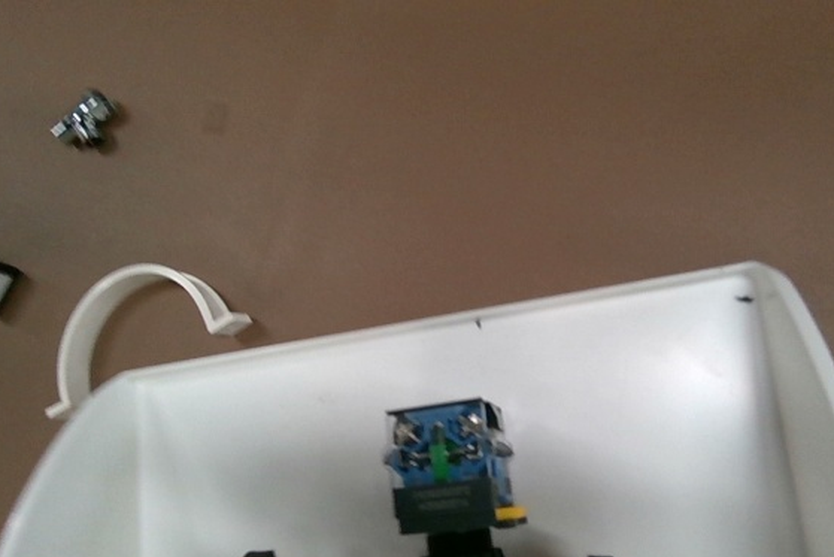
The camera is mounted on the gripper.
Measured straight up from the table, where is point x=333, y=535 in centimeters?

about 21.4 cm

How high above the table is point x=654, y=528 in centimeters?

about 20.3 cm

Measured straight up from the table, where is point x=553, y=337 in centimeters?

about 20.9 cm

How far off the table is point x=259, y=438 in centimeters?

about 21.8 cm

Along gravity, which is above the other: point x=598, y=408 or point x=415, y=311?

point x=598, y=408

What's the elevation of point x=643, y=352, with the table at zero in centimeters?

about 20.7 cm

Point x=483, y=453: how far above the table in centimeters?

about 22.9 cm

